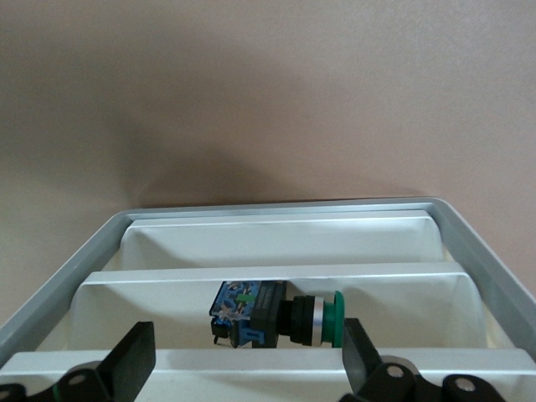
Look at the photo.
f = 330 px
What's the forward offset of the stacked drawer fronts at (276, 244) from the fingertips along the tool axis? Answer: Around 10.7cm forward.
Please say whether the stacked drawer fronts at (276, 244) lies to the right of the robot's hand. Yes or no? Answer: yes
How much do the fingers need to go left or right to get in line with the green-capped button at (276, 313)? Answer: Close to 1.4cm to the right.
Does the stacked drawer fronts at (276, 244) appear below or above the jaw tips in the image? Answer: In the image, the stacked drawer fronts at (276, 244) is above the jaw tips.
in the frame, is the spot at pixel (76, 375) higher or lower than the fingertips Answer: The spot at pixel (76, 375) is lower in the frame.
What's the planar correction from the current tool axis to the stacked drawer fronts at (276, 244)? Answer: Shift 1.5cm to the right and 2.1cm up.
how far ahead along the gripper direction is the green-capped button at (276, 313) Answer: Looks like 2.3cm.
